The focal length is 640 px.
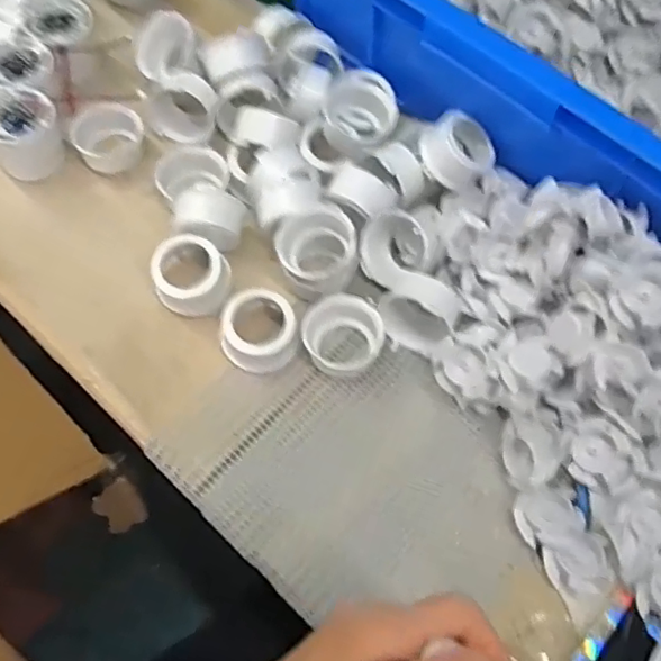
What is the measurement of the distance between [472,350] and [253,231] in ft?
0.621

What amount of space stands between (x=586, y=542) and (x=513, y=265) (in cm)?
17.9

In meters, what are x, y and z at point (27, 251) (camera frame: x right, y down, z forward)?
(-0.224, -0.059, 0.473)

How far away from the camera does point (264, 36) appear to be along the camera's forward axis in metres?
0.517

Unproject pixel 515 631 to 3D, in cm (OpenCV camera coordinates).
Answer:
(10.9, 17.8, 38.2)

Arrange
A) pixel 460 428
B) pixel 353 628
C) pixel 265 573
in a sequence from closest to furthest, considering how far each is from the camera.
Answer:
pixel 353 628 → pixel 265 573 → pixel 460 428

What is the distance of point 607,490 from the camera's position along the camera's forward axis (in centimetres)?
41.0

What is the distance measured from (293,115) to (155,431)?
10.31 inches

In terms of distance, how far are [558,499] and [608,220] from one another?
179mm

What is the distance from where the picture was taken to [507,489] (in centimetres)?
41.3

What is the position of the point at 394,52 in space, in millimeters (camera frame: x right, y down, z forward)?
(50, -218, 504)

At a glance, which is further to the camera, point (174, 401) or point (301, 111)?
point (301, 111)

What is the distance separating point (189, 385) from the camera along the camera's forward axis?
437 millimetres

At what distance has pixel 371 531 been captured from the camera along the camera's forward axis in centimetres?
40.3

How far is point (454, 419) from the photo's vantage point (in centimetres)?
43.2

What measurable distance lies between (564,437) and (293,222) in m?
0.228

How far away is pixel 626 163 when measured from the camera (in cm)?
41.9

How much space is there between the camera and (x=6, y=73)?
1.603 ft

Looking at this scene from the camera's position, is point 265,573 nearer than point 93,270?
Yes

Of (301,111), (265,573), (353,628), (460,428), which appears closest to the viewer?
(353,628)

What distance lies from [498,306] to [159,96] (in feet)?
1.006

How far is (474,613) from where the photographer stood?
0.278 m
